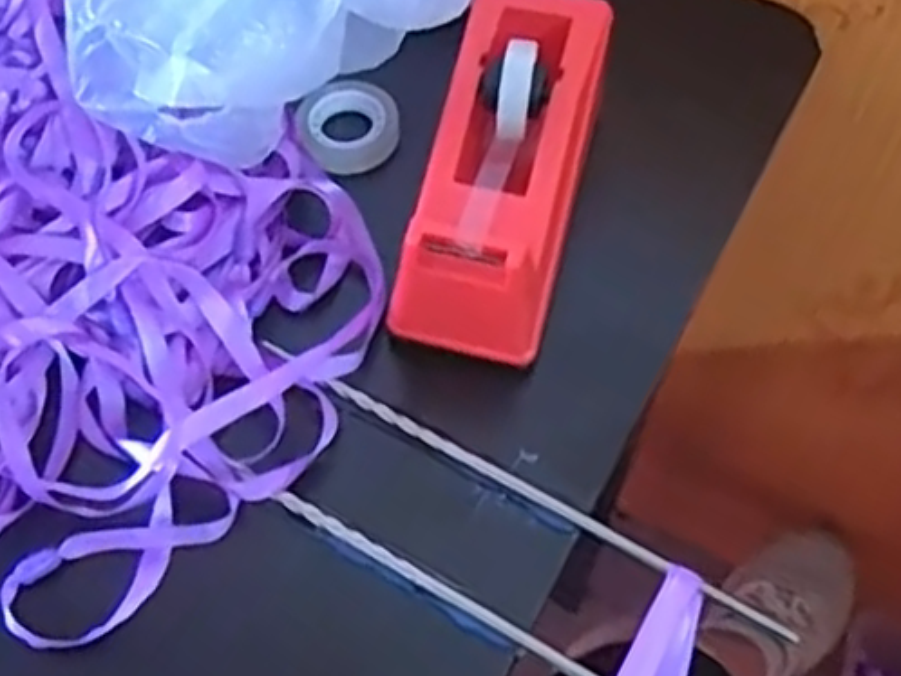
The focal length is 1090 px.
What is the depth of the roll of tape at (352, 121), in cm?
50.2
